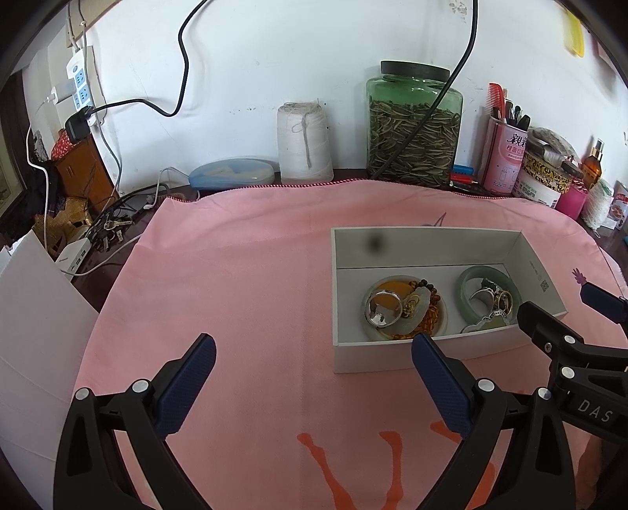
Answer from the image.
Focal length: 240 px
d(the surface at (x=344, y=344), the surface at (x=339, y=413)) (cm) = 5.5
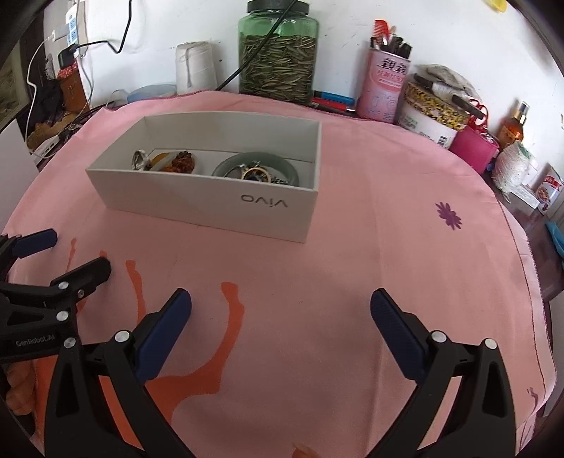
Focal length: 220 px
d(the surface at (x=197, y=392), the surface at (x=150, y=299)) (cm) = 6.3
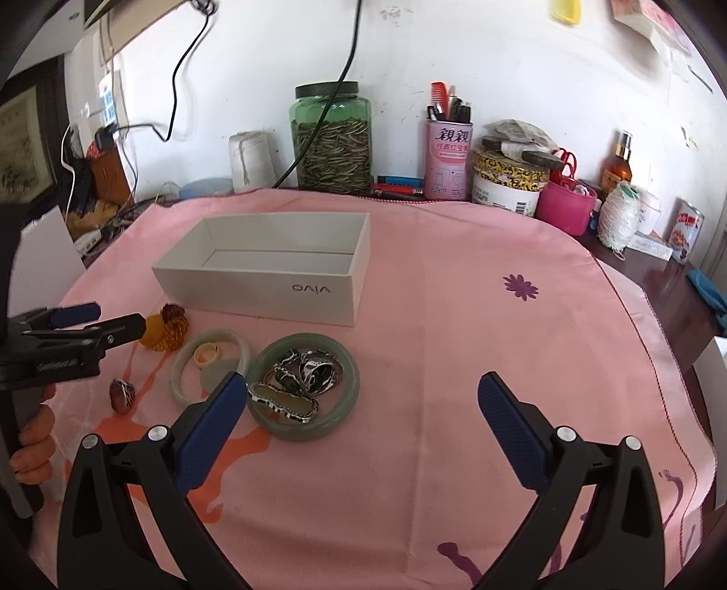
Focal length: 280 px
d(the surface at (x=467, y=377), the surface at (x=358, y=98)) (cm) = 33.1
